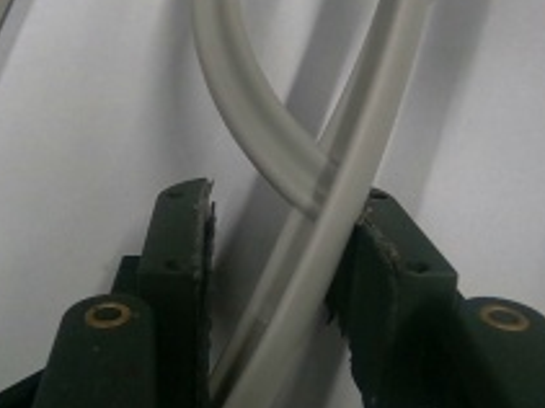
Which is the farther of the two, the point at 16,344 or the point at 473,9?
the point at 473,9

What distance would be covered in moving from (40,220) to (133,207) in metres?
0.02

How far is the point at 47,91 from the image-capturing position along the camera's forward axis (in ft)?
0.41

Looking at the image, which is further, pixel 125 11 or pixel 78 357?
pixel 125 11

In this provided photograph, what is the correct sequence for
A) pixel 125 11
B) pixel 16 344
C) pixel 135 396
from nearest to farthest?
pixel 135 396
pixel 16 344
pixel 125 11

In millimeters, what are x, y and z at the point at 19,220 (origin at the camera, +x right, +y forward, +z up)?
(-55, 116, -4)

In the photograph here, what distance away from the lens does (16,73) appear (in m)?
0.13

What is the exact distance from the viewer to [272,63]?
131mm

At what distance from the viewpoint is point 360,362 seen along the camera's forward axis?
0.08m

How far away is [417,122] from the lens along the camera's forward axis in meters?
0.13

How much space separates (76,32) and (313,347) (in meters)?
0.09

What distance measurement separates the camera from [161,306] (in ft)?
0.24

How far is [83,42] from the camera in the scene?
13.1 cm

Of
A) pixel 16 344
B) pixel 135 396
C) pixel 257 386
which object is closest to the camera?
pixel 135 396

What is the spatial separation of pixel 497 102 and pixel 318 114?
4.0cm

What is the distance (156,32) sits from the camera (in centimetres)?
13.2

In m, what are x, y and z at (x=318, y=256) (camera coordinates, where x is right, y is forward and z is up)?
(0.007, 0.084, -0.008)

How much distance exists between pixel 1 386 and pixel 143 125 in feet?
0.20

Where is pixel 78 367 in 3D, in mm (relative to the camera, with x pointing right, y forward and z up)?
(-21, 59, -18)

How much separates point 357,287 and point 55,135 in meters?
0.08

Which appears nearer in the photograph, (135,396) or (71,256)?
(135,396)

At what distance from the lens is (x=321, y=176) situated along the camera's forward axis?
88 millimetres

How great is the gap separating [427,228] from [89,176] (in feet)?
0.24
